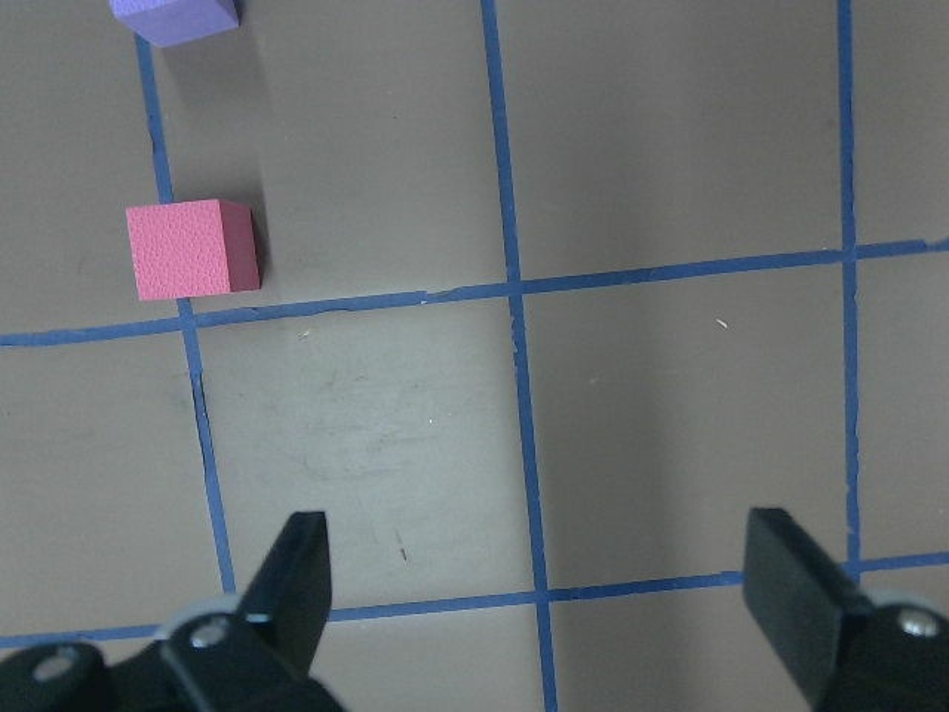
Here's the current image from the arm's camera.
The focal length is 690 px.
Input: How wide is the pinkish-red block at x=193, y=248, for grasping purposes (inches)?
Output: About 3 inches.
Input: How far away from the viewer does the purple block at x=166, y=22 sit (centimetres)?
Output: About 44 centimetres.
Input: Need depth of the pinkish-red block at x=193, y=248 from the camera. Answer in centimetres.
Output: About 44 centimetres.
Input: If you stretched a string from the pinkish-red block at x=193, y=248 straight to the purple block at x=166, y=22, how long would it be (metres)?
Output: About 0.15 metres.
